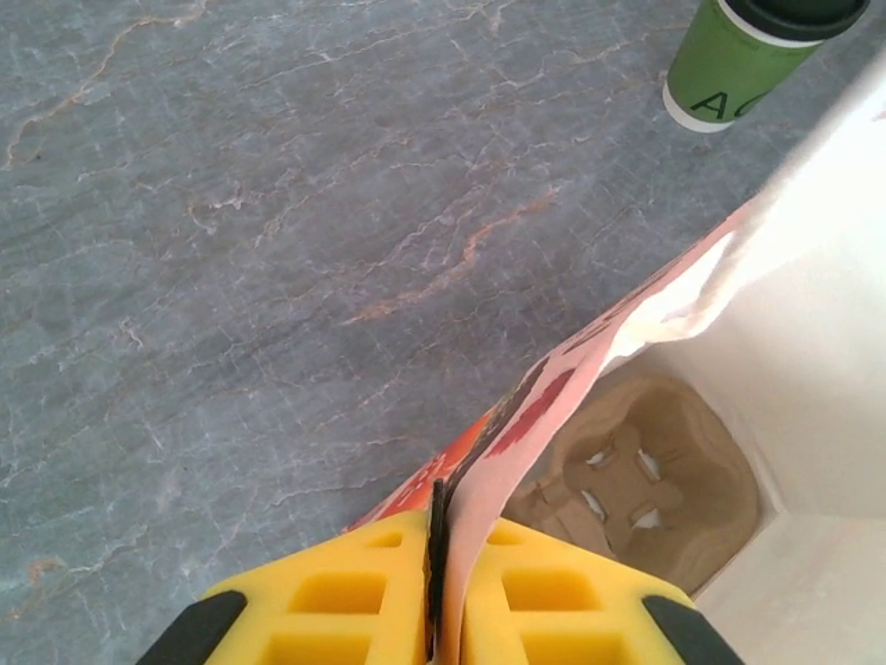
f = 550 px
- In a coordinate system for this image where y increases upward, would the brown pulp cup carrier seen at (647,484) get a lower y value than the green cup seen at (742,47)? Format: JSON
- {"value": "yes"}
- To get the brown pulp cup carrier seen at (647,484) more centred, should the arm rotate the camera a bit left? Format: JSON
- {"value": "no"}
